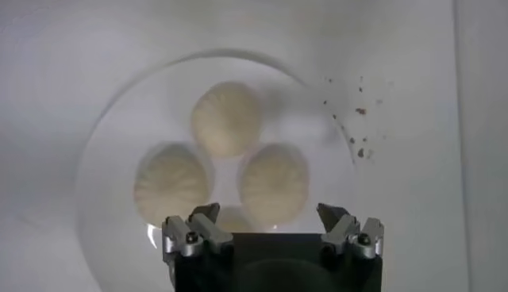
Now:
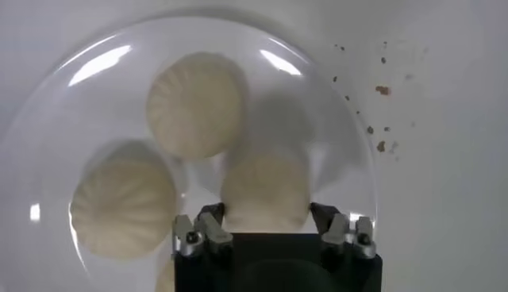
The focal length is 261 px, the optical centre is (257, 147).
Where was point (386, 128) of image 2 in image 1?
[364, 139]
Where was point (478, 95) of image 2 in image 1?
[432, 117]
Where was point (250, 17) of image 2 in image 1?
[263, 56]
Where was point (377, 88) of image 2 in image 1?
[356, 109]
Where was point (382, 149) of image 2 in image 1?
[361, 155]
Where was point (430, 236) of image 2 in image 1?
[400, 224]
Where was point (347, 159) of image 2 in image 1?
[334, 161]
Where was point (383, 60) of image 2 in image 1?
[360, 90]
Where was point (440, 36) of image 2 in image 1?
[402, 73]
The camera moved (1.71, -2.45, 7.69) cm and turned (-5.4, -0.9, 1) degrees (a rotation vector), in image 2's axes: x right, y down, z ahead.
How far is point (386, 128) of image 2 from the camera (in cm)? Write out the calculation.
In image 1: (364, 139)
Lens distortion: small
Without the rotation = (364, 139) rotated by (5.4, 0.9, -1) degrees = (369, 112)
Parallax in x = 369 - 386 = -17 px
Pixels from centre = 369 - 257 = 112 px
Depth = (focal length · move right - pixels from centre · move ahead) / parallax = (261 · 1.71 - 112 · 7.69) / (-17) = (446.31 - 861.28) / (-17) = -414.97 / (-17) = 24.4 cm
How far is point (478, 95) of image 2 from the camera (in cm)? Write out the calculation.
In image 1: (432, 117)
Lens distortion: small
Without the rotation = (432, 117) rotated by (5.4, 0.9, -1) degrees = (440, 88)
Parallax in x = 440 - 478 = -38 px
Pixels from centre = 440 - 257 = 183 px
Depth = (focal length · move right - pixels from centre · move ahead) / parallax = (261 · 1.71 - 183 · 7.69) / (-38) = (446.31 - 1407.27) / (-38) = -960.96 / (-38) = 25.3 cm
